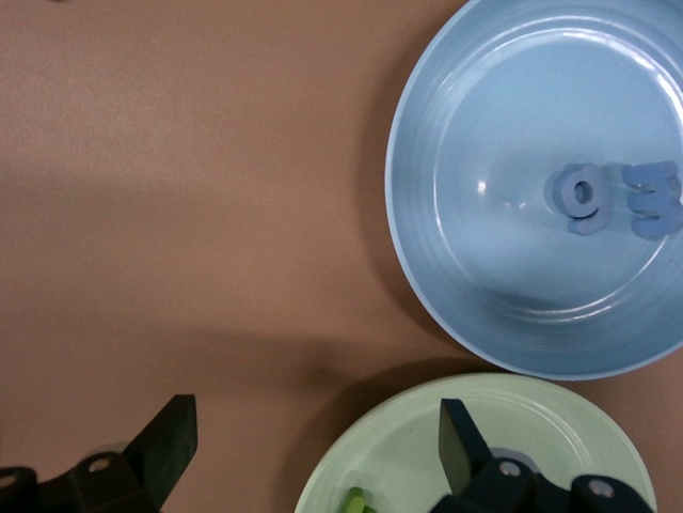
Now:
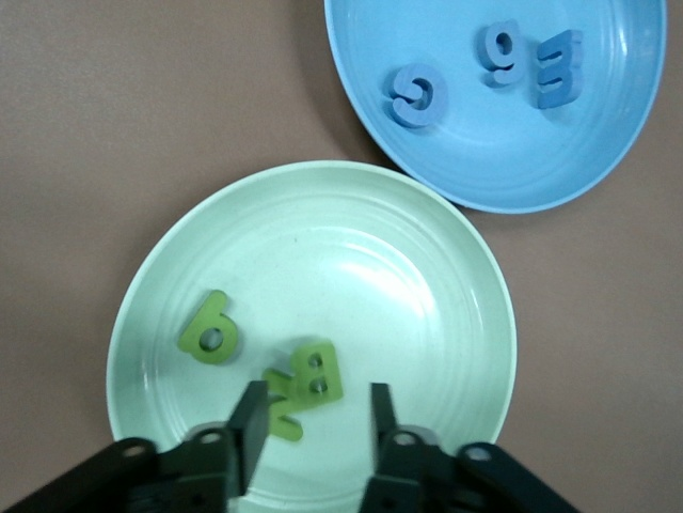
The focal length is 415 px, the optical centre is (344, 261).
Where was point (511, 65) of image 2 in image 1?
[595, 211]
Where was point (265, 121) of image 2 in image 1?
[360, 336]
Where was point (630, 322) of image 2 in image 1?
out of view
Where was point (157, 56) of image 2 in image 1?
[258, 313]
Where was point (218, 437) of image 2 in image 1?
on the gripper
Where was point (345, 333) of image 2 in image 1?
hidden
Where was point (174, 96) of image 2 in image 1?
[280, 341]
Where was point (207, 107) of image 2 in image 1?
[309, 341]
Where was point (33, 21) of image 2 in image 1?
[162, 320]
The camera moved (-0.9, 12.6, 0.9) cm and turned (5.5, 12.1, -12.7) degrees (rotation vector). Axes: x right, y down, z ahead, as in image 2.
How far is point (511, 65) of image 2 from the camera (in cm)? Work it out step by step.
In image 1: (595, 211)
Lens distortion: small
Without the rotation = (595, 211) rotated by (-5.5, -12.1, 12.7) degrees = (488, 296)
Shift in y = 296 - 65 = 231 px
Pixels from centre = 296 - 261 = 35 px
Depth = (focal length * move down - pixels from centre * move ahead) / shift = (415 * 12.6 - 35 * 0.9) / 231 = (5229 - 31.5) / 231 = 5197.5 / 231 = 22.5 cm
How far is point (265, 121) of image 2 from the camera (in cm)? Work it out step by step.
In image 1: (360, 336)
Lens distortion: small
Without the rotation = (360, 336) rotated by (-5.5, -12.1, 12.7) degrees = (249, 371)
Shift in y = 371 - 121 = 250 px
Pixels from centre = 371 - 261 = 110 px
Depth = (focal length * move down - pixels from centre * move ahead) / shift = (415 * 12.6 - 110 * 0.9) / 250 = (5229 - 99) / 250 = 5130 / 250 = 20.5 cm
